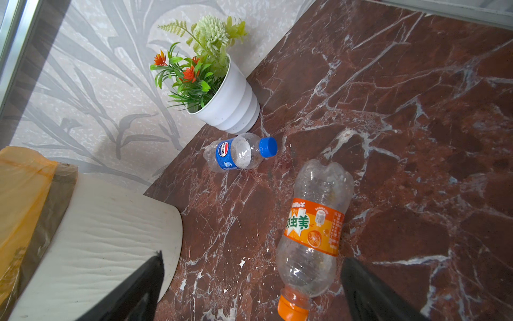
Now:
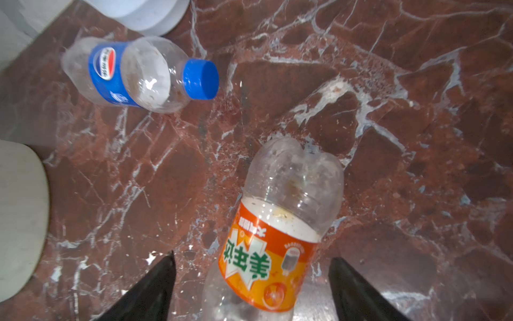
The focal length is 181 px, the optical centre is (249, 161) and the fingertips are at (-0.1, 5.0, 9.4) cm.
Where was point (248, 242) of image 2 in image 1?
[297, 212]
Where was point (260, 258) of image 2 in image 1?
[303, 217]
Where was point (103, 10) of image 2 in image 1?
[219, 128]
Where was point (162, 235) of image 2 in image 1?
[249, 245]
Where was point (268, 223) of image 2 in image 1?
[306, 199]
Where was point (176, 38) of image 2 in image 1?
[253, 131]
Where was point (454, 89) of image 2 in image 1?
[421, 117]
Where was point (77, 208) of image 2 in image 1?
[198, 237]
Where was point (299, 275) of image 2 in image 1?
[329, 229]
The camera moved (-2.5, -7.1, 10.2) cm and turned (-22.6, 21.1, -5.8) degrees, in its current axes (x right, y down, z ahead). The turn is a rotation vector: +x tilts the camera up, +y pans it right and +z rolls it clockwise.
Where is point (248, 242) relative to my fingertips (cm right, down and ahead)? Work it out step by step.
Same point in image 1: (297, 212)
Lens distortion: small
With the camera's turn undone = (297, 212) rotated by (22.6, -21.1, 5.8) degrees = (227, 139)
Disparity in y = 139 - 242 = -103 px
Pixels from centre = 139 - 161 = -22 px
Depth = (focal length * move down - pixels from centre * move ahead) / disparity = (181 * (-7.1) - (-22) * 10.2) / (-103) = (-1285.1 - (-224.4)) / (-103) = -1060.7 / (-103) = 10.3 cm
Right of the camera: about -0.1 cm
Down from the camera: about 4.3 cm
Offset = (right, down, depth) - fingertips = (-0.1, 4.3, 10.3) - (-0.1, 5.0, 9.4) = (0.0, -0.7, 0.9) cm
Is that point where the fingertips would close? maybe
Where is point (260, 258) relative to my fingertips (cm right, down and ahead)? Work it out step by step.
Same point in image 1: (303, 217)
Lens distortion: small
With the camera's turn undone = (303, 217) rotated by (22.6, -21.1, 5.8) degrees = (231, 144)
Disparity in y = 144 - 258 = -114 px
Pixels from centre = 144 - 161 = -17 px
Depth = (focal length * move down - pixels from centre * move ahead) / disparity = (181 * (-7.1) - (-17) * 10.2) / (-114) = (-1285.1 - (-173.4)) / (-114) = -1111.7 / (-114) = 9.8 cm
Right of the camera: about 0.6 cm
Down from the camera: about 4.9 cm
Offset = (right, down, depth) - fingertips = (0.6, 4.9, 9.8) - (-0.1, 5.0, 9.4) = (0.7, -0.1, 0.4) cm
Is that point where the fingertips would close? yes
